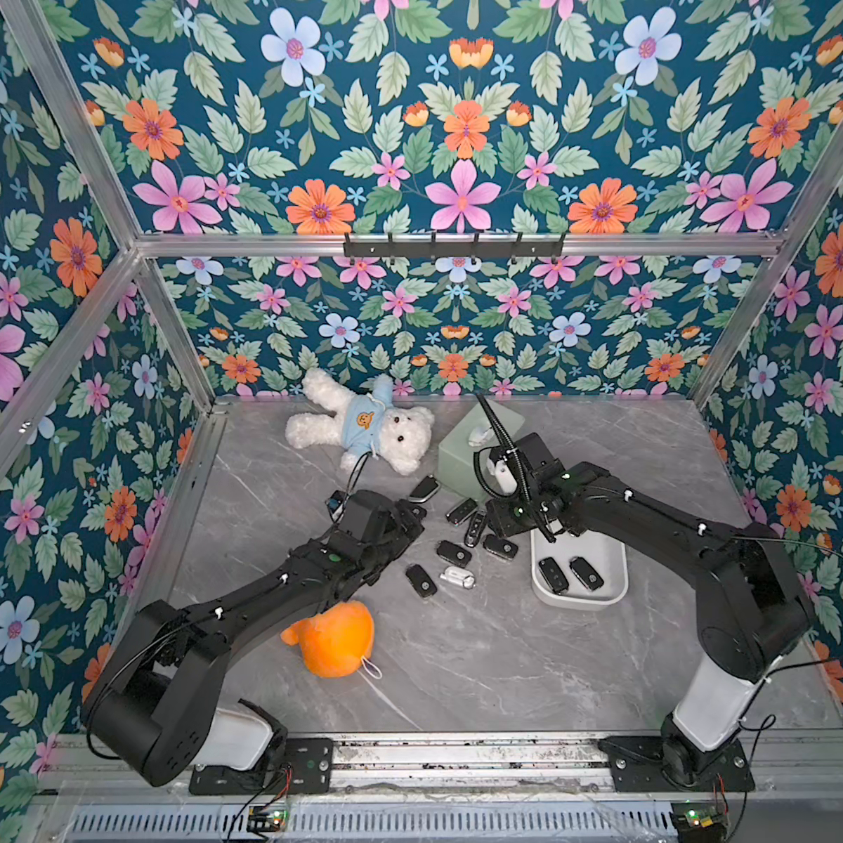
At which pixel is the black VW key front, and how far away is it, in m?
(423, 586), 0.919 m
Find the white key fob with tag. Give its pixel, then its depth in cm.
(466, 579), 93.1 cm
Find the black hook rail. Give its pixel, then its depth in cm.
(478, 249), 93.2 cm
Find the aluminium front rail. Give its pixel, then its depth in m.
(480, 765), 0.762 m
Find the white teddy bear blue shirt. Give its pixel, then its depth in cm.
(371, 426), 106.5 cm
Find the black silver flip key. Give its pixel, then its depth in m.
(428, 487), 1.050 m
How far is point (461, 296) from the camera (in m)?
1.05
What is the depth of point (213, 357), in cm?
116.8
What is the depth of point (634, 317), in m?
1.09
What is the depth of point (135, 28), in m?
0.71
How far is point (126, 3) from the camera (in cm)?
69.3
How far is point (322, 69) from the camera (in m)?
0.74
